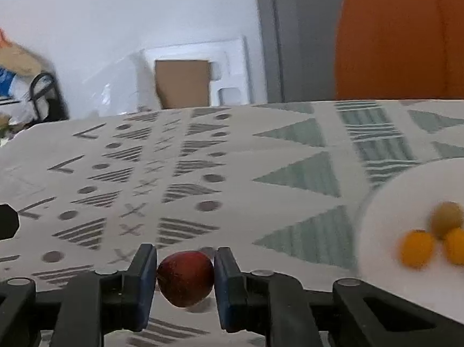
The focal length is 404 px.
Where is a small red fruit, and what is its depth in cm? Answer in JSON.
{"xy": [185, 278], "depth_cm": 11.8}
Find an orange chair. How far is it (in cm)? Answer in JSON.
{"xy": [445, 34], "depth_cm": 61.3}
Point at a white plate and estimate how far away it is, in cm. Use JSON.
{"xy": [391, 201], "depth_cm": 24.8}
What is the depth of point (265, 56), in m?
1.639
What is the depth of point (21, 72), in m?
1.700
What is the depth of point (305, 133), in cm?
41.2
